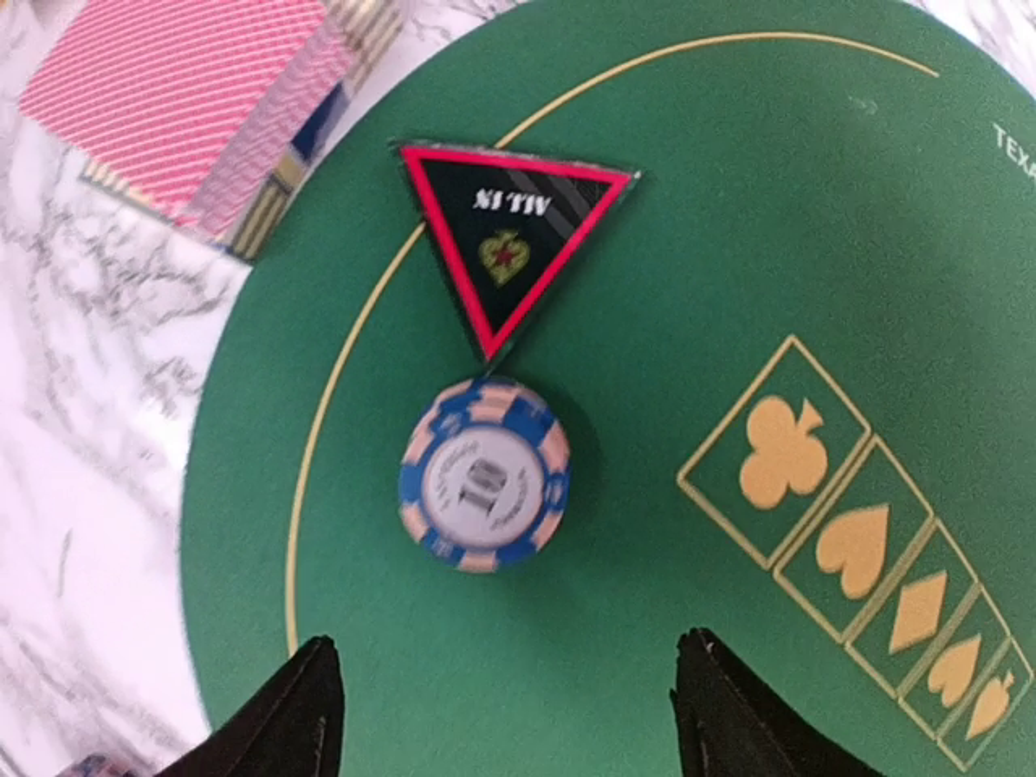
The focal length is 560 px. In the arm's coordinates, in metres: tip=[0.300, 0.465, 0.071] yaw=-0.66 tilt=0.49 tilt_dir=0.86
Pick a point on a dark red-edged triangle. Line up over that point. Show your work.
Dark red-edged triangle: at (502, 201)
Spot straight below the gripper: (504, 581)
Gap right in the image: about 0.001 m
Gap up in the image: about 0.100 m
Image right, in the arm's axes = (cos(yaw), sin(yaw)) = (cos(-0.66), sin(-0.66)) = (0.790, -0.613)
Image up, in the arm's axes = (-sin(yaw), cos(yaw)) = (0.613, 0.790)
Move = gap right * image right + gap up * image up = 0.001 * (0.790, -0.613) + 0.100 * (0.613, 0.790) = (0.062, 0.078) m
New position = tip + move = (0.300, 0.465) + (0.062, 0.078) = (0.362, 0.543) m
Length of the move = sqrt(0.062^2 + 0.078^2) = 0.100 m
Lined up to begin with (within 0.02 m)? 0.100 >= 0.02, so no
